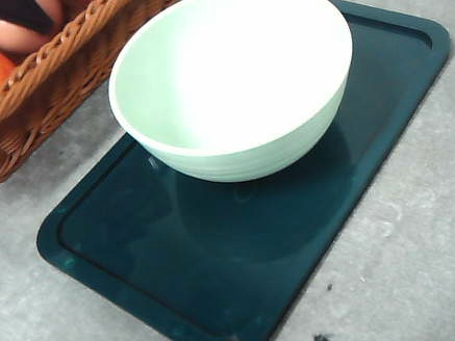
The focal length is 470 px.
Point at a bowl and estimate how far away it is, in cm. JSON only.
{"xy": [228, 84], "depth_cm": 30.9}
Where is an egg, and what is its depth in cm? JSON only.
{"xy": [15, 38], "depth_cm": 35.2}
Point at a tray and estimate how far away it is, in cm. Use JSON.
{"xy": [209, 261], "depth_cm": 26.2}
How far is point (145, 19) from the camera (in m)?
0.35
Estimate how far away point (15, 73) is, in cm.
27.6
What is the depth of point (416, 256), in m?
0.25
